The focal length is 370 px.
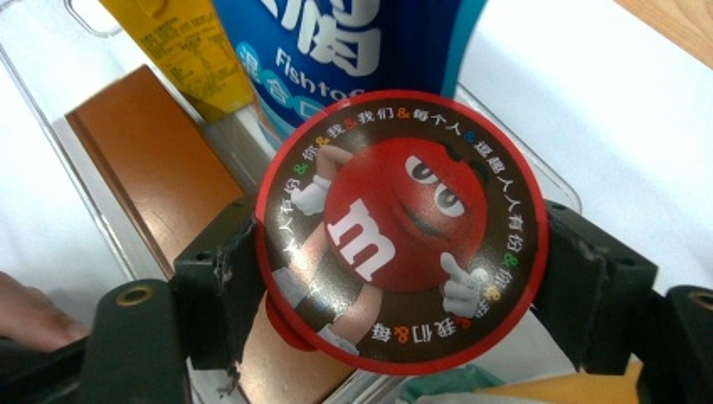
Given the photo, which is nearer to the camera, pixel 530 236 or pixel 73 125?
pixel 530 236

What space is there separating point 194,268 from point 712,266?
268 millimetres

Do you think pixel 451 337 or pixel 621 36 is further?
pixel 621 36

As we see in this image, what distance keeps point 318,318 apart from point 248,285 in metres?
0.017

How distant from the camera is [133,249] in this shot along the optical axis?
0.221 m

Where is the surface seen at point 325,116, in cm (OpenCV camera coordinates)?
(-0.7, -2.0, 8.9)

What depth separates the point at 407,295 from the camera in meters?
0.081

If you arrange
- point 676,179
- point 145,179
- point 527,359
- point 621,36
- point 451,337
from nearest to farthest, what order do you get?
point 451,337, point 145,179, point 527,359, point 676,179, point 621,36

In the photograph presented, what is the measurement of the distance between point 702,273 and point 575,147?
0.314 feet

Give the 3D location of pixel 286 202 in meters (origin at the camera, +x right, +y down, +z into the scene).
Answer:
(-0.016, 0.000, 0.087)

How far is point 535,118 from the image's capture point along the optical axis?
23.7 centimetres

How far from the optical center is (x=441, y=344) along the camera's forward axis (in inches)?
3.09

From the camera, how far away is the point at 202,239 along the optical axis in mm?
75

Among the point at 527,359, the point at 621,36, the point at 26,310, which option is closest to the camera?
the point at 26,310

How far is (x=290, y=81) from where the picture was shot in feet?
0.394

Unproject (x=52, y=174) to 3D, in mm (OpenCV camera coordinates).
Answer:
(-200, -18, 240)

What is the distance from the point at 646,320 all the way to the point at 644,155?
21.0 centimetres

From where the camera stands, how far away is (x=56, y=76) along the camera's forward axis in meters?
0.264

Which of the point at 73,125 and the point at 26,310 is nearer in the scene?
the point at 26,310

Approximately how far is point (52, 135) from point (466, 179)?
288 millimetres

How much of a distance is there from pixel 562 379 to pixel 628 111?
0.179m

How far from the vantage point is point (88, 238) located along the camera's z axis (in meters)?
0.225

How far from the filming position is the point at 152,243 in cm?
16.0
